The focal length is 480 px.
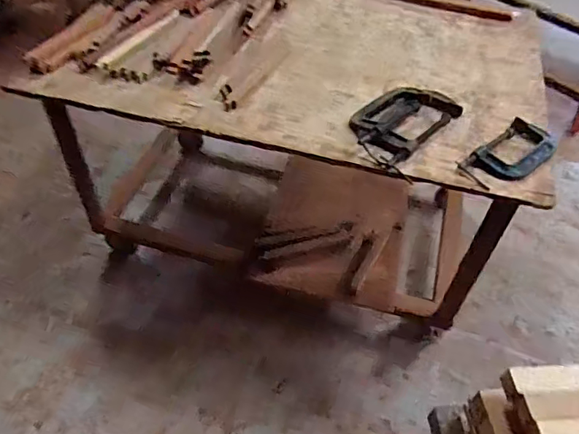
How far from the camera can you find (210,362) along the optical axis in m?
1.500

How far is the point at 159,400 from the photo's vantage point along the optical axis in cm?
139.7

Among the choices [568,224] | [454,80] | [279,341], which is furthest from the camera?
[568,224]

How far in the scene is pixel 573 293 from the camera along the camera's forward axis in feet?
5.778

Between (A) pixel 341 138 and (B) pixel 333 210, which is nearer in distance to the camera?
(A) pixel 341 138

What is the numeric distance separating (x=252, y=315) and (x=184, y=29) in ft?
2.995

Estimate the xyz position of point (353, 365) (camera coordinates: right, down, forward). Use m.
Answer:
(0.201, 0.468, 1.490)

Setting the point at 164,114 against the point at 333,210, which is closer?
the point at 164,114

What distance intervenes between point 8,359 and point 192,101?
3.378ft

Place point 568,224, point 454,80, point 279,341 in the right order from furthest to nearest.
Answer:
1. point 568,224
2. point 279,341
3. point 454,80

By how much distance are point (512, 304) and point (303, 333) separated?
730 mm

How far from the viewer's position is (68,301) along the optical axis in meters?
1.606

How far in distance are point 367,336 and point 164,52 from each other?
3.387 feet

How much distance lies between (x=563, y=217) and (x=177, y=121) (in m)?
1.691

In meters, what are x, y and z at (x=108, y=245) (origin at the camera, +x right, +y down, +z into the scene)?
(-0.652, 0.104, 1.709)

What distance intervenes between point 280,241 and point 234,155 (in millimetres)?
774

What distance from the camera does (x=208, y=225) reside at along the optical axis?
183.4 centimetres

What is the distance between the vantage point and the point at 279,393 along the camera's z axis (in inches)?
55.94

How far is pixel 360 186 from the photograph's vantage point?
1645mm

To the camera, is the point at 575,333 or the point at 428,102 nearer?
the point at 428,102

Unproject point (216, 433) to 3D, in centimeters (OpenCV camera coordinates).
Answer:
(-21.0, 61.6, 132.8)

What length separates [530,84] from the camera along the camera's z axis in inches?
48.22

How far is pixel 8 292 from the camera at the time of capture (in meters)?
1.624
